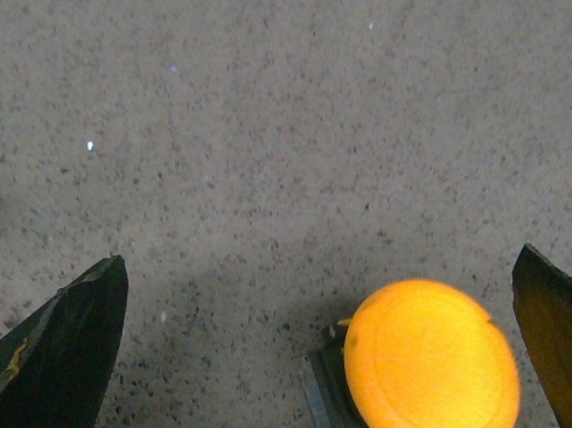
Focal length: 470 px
What's the lateral misalignment of the yellow cap located at (433,360) relative to the jaws? I need it in millimetres. Right: 28 mm
